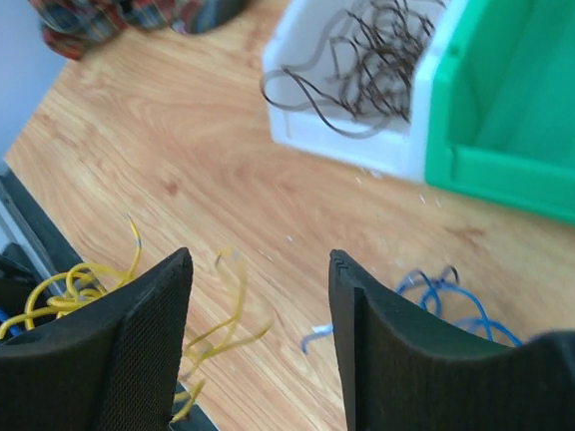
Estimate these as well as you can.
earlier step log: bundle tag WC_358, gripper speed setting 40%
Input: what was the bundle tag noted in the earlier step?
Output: WC_358
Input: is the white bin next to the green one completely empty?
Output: no, it has dark strands in it
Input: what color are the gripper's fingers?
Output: the gripper's fingers are black.
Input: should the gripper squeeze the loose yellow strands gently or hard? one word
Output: gently
Input: What is the distance between the camera and the green bin near 547,193?
Output: about 0.214 m
